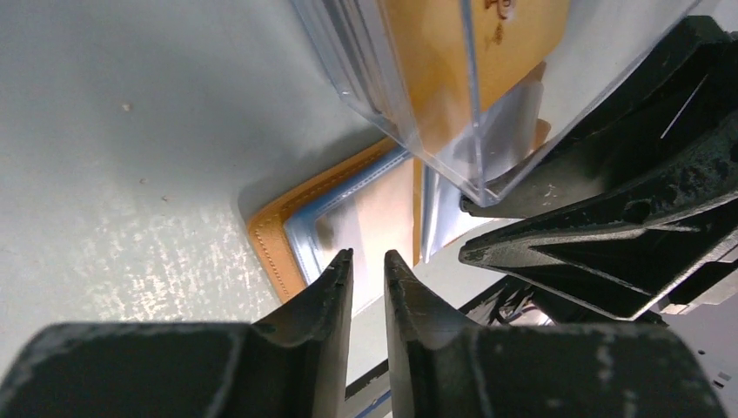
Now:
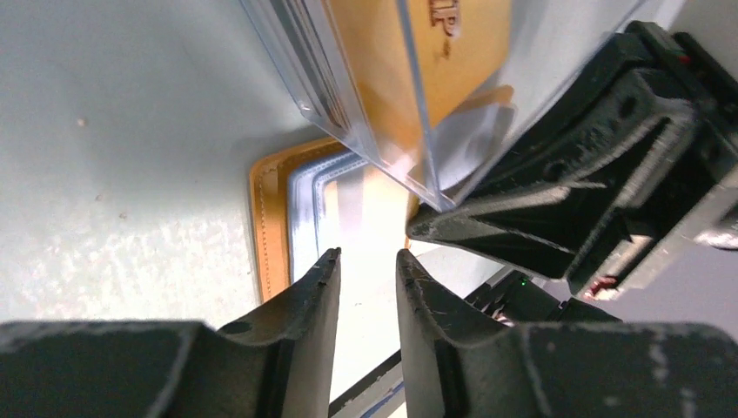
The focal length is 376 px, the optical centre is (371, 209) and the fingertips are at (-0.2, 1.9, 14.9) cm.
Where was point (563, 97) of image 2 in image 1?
[625, 83]
